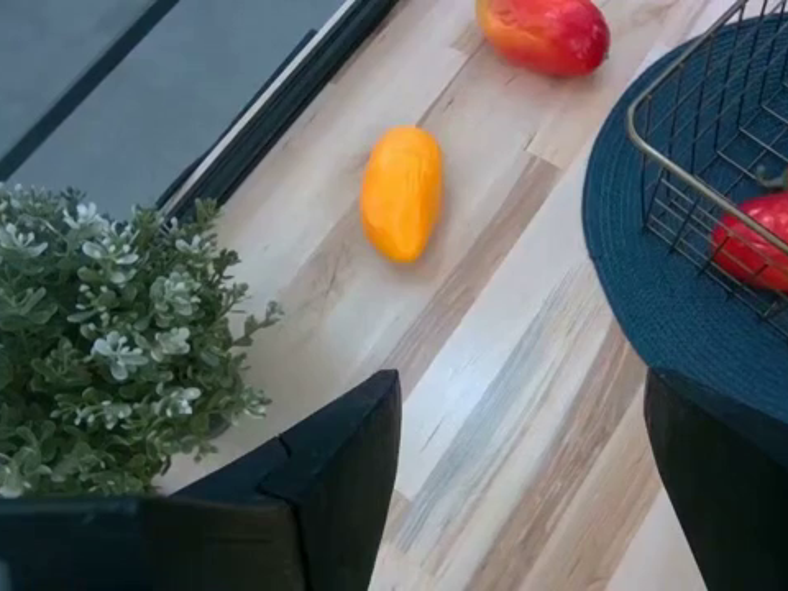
[request] how much do we shift the wrist sideways to center the fingers on the bushy potted plant @ (94, 358)
[reply] 169 mm to the left, roughly.
[request] how far forward along the approach axis is the bushy potted plant @ (94, 358) relative to the finger tips
[reply] 101 mm.
